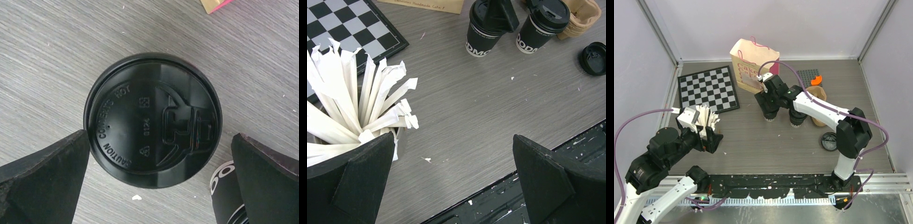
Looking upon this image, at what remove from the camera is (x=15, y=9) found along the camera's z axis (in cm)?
24.8

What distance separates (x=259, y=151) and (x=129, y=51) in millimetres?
182

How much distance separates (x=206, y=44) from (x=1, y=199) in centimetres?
22.6

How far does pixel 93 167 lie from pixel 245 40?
21.5 cm

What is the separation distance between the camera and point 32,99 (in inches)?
10.49

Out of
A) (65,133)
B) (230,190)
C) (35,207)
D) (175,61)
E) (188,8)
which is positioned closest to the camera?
(35,207)

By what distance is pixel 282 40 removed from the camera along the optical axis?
0.248m

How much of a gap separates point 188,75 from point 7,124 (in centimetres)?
22.1

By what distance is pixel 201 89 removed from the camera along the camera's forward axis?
146 millimetres

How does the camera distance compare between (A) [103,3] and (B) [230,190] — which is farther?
(A) [103,3]

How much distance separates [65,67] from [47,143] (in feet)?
0.284

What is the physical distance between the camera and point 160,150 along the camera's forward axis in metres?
0.151

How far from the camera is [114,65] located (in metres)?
0.147

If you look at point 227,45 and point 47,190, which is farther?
point 227,45

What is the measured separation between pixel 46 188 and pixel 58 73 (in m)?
0.184

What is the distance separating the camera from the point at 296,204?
7.5 cm

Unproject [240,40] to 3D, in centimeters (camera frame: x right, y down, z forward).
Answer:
(9.5, -7.4, 24.9)

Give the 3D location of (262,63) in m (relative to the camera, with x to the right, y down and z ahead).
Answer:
(0.121, -0.052, 0.253)

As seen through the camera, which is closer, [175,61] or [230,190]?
[175,61]

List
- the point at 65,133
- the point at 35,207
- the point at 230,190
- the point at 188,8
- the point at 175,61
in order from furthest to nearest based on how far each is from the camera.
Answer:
the point at 65,133
the point at 188,8
the point at 230,190
the point at 175,61
the point at 35,207

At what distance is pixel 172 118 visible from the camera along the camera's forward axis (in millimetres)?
147

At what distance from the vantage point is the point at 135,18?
247mm

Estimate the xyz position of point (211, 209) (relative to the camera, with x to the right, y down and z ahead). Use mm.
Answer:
(74, 116, 289)
